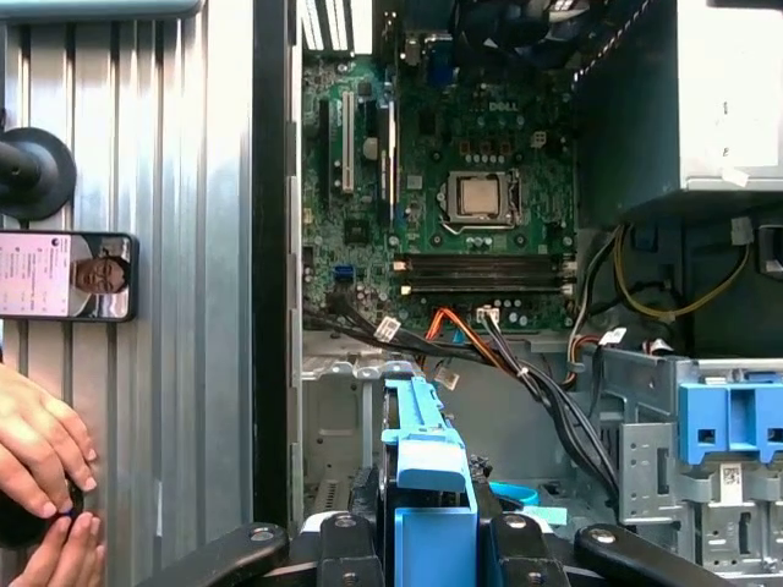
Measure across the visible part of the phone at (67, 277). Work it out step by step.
Actual span ≈ 7.8 cm
Edges: (67, 319), (69, 231)
Span in the image = √((69 − 67)² + (319 − 231)²) = 88 px
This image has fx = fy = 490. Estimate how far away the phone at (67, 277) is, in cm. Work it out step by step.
Depth = focal length × actual span ÷ span in the image = 490 × 7.8 ÷ 88 = 43.4 cm
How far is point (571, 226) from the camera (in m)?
0.437
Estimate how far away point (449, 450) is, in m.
0.131
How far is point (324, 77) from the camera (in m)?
0.428
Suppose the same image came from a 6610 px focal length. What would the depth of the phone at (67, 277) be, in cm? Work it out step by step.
Depth = focal length × actual span ÷ span in the image = 6610 × 7.8 ÷ 88 = 585.9 cm
